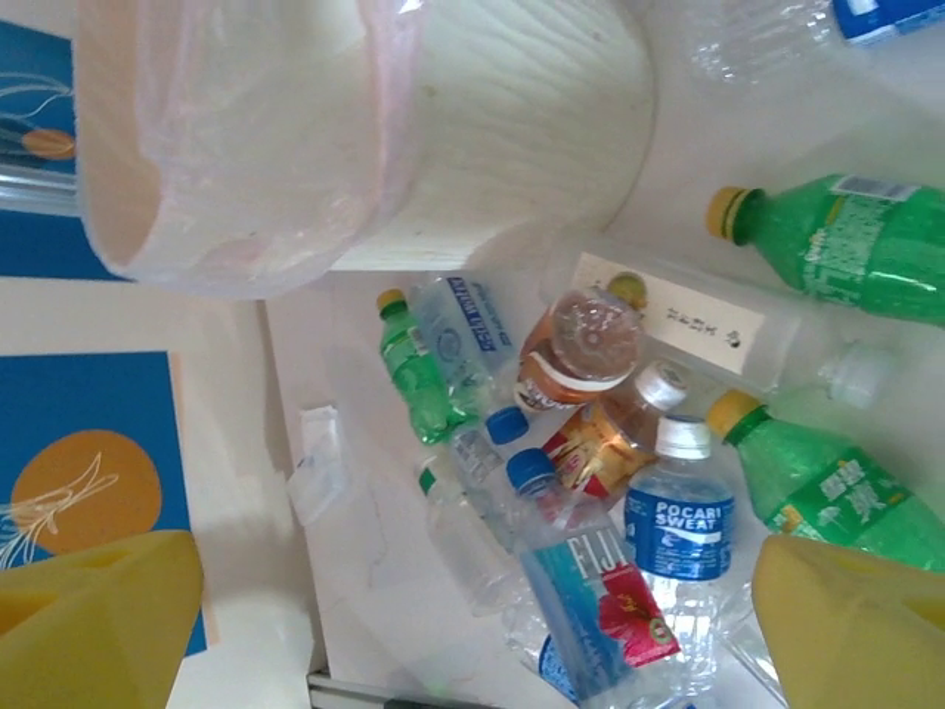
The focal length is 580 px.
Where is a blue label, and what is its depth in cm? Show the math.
Pixel: (681, 539)
Edges: (626, 531), (730, 541)
Span in the image = sqrt((730 - 626)^2 + (541 - 531)^2) = 104 px
Physical span: about 5.8 cm
Depth = focal length * physical span / span in the image = 580 * 5.8 / 104 = 32.3 cm
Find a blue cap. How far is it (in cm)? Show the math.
Pixel: (507, 424)
Edges: (489, 434), (524, 416)
Span in the image = sqrt((524 - 489)^2 + (434 - 416)^2) = 39 px
Physical span: about 3.1 cm
Depth = focal length * physical span / span in the image = 580 * 3.1 / 39 = 46.1 cm
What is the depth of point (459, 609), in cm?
56.2
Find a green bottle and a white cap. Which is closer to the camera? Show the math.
Green bottle: pixel (858, 242), depth: about 25.5 cm
White cap: pixel (684, 436), depth: about 33.8 cm
Depths: 25.5 < 33.8
Answer: green bottle
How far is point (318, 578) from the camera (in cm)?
78.6
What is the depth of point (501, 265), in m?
0.419
